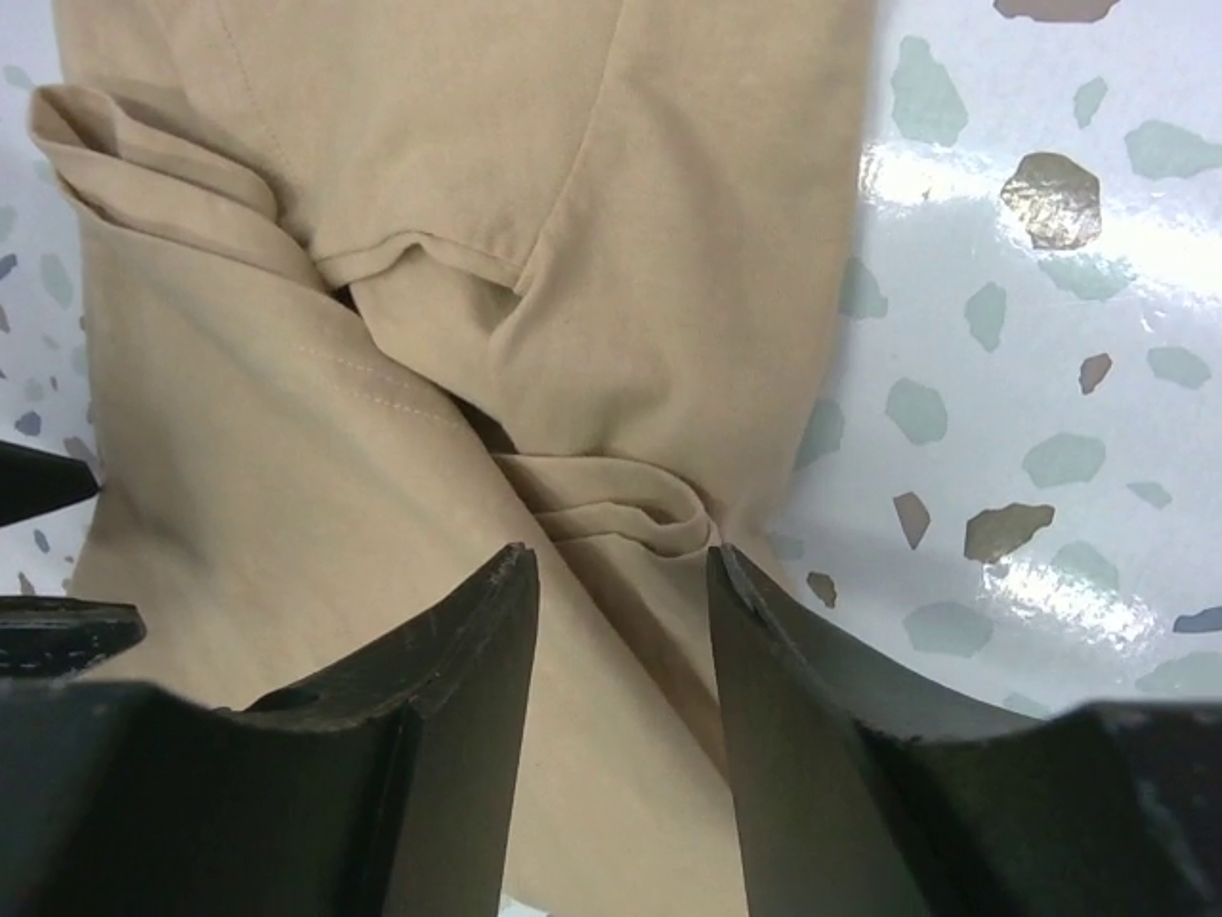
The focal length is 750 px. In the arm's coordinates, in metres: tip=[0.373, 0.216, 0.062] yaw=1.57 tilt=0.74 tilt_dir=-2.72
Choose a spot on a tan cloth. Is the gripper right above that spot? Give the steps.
Tan cloth: pixel (579, 205)
Where the gripper would land: (665, 521)
Offset right in the picture ≈ -0.018 m
Offset up in the picture ≈ 0.071 m
Picture right, in the arm's axes = (cos(yaw), sin(yaw)) = (cos(1.57), sin(1.57)) = (0.001, 1.000)
Picture up, in the arm's axes = (-sin(yaw), cos(yaw)) = (-1.000, 0.001)
Move = offset right · picture right + offset up · picture up = -0.018 · (0.001, 1.000) + 0.071 · (-1.000, 0.001) = (-0.071, -0.018) m
Goal = tip + move = (0.373, 0.216) + (-0.071, -0.018) = (0.302, 0.198) m
Distance to move = √((-0.071)² + (-0.018)²) = 0.073 m
Lined up (within 0.02 m)? 0.073 ≥ 0.02, so no
